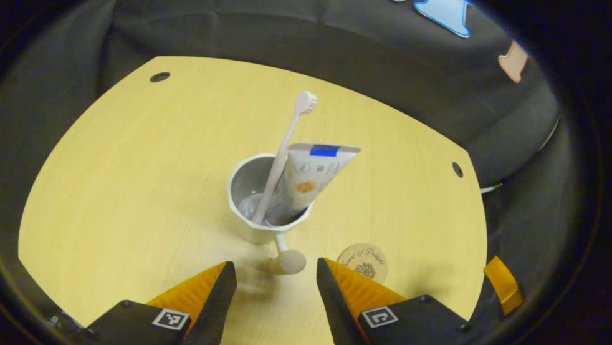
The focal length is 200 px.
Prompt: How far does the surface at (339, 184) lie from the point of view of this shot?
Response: 13.9 inches

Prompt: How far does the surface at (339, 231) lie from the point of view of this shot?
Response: 11.9 inches

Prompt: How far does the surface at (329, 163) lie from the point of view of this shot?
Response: 5.6 inches

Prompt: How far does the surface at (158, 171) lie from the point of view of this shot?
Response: 10.5 inches

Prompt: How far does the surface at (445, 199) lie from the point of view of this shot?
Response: 16.7 inches

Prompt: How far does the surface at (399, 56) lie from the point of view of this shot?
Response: 17.4 inches

